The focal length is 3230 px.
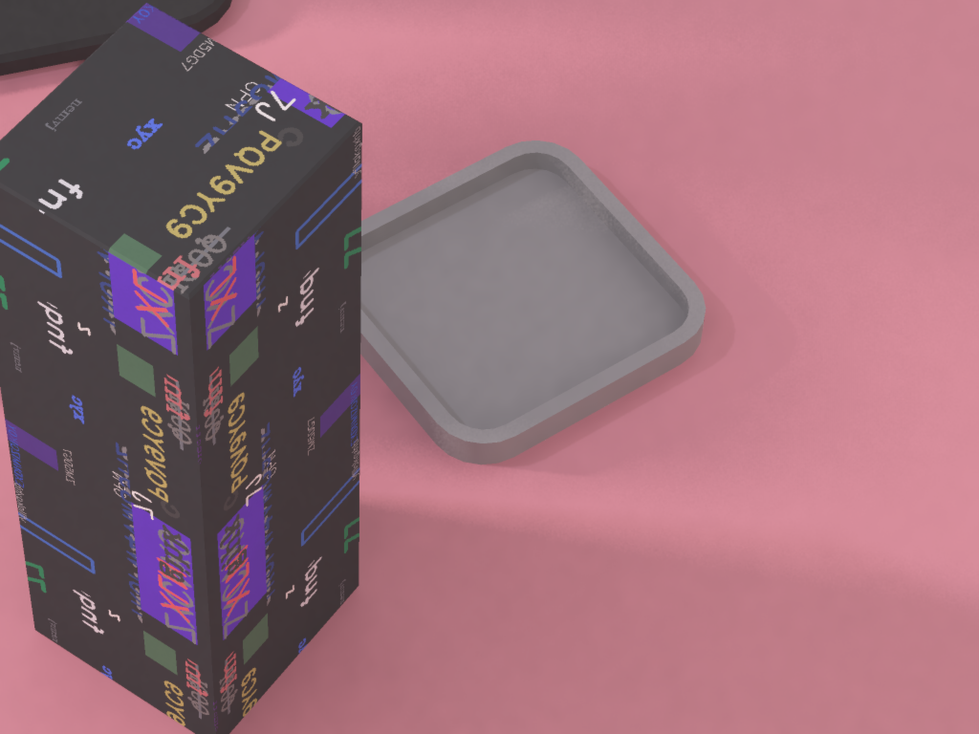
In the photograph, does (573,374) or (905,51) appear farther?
(905,51)

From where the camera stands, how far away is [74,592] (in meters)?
0.902

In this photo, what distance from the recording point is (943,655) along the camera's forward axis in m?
0.944

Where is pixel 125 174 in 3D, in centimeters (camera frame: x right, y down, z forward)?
(-8.7, -4.6, 77.2)

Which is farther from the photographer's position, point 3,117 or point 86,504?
point 3,117

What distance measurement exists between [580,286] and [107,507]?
21.9cm

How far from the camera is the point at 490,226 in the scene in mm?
1030

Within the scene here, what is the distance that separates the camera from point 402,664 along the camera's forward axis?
36.82 inches

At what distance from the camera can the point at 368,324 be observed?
0.995 meters

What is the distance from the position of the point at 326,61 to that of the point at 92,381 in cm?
28.9

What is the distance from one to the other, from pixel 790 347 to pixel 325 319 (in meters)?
0.228

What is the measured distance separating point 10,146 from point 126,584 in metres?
0.152

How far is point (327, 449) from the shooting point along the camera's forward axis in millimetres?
874

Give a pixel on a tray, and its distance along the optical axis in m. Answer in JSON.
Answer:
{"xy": [518, 302], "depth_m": 1.013}

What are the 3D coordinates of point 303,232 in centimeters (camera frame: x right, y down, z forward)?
(-4.5, -3.3, 78.7)

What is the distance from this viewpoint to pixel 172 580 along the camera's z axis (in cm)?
85.9

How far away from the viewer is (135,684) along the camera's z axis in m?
0.920

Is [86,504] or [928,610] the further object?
[928,610]
